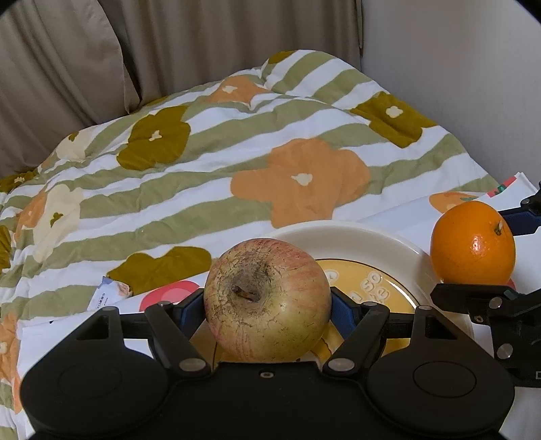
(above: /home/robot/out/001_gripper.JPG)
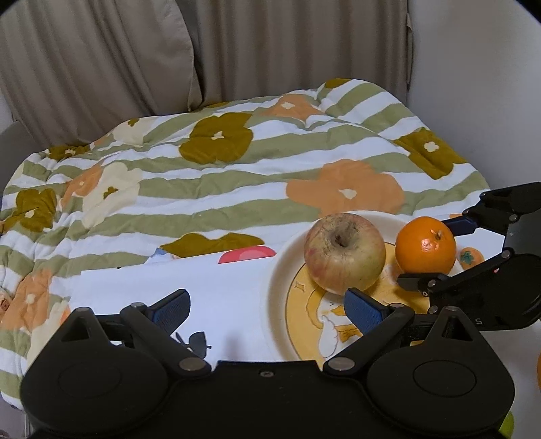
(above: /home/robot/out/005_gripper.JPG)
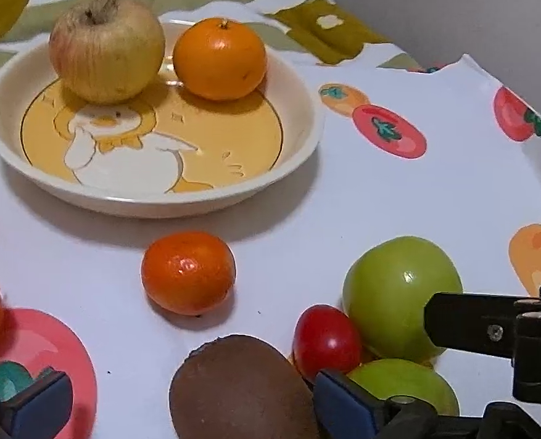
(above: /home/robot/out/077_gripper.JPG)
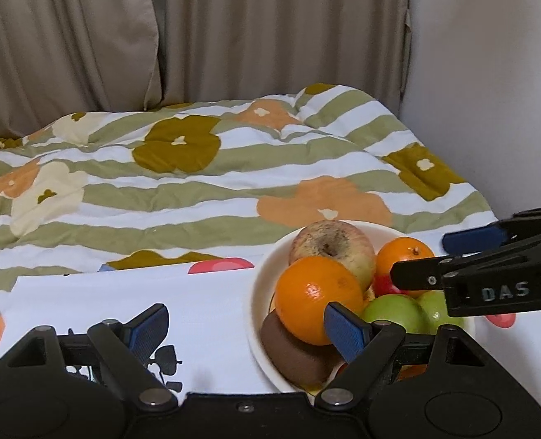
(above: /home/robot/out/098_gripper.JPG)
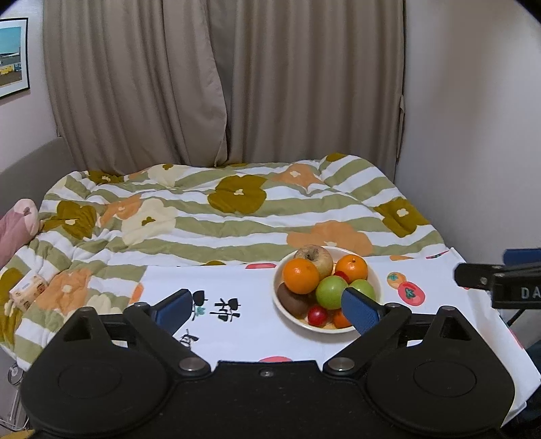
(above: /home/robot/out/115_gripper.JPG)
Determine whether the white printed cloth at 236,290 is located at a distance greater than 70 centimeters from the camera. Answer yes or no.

No.

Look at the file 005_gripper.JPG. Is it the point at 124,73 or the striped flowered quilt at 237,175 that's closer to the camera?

The striped flowered quilt at 237,175.

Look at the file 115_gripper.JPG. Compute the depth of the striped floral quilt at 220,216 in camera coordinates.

99.1 centimeters.

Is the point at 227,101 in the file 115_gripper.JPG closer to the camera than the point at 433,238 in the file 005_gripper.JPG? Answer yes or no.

No.

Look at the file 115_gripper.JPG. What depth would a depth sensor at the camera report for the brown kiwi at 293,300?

39.0 centimeters.

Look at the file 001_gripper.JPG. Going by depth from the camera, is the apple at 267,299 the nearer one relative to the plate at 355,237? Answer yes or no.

Yes.

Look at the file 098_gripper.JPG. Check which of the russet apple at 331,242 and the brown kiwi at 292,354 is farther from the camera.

The russet apple.

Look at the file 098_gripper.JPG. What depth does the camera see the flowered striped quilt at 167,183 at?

71.8 centimeters.

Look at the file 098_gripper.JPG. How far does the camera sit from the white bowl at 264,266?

25.8 centimeters.

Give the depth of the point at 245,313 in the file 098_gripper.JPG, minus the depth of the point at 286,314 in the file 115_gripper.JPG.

-15.1 centimeters.

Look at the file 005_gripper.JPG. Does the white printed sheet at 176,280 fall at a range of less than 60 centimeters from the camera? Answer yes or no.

Yes.

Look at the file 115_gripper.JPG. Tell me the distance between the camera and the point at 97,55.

91.8 centimeters.

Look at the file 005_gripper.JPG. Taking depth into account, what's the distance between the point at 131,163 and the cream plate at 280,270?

78.0 centimeters.

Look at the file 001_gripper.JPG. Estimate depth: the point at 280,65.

77.6 centimeters.

